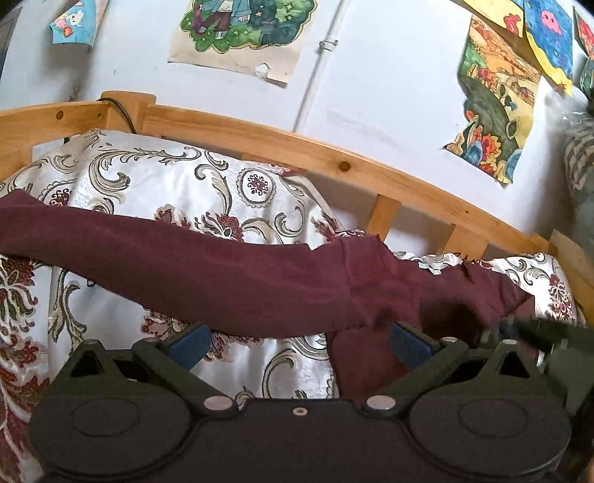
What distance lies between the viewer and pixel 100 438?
0.038 meters

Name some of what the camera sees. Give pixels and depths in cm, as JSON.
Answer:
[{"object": "wooden bed rail", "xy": [297, 148], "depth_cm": 45.8}, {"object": "white bedspread", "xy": [156, 185], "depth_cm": 27.5}]

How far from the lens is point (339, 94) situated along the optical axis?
0.474m

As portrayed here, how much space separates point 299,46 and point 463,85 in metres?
0.366

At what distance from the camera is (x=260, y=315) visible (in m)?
0.278

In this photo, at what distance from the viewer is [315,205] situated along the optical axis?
476 mm

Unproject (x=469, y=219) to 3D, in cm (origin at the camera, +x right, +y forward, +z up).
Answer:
(36.8, 52.3, 8.1)

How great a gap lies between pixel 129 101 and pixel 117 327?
42.2 cm

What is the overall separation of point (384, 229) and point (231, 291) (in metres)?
0.366

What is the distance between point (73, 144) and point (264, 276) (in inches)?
13.07

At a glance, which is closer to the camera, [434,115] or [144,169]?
[144,169]

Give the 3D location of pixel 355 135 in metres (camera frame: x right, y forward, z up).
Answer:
(0.110, 0.512, 0.243)

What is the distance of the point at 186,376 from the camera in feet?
0.234

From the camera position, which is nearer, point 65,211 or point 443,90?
point 65,211

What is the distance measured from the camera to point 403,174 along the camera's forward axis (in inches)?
19.06

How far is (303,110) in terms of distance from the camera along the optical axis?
488 mm

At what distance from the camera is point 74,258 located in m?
0.165

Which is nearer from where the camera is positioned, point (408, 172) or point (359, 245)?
point (359, 245)
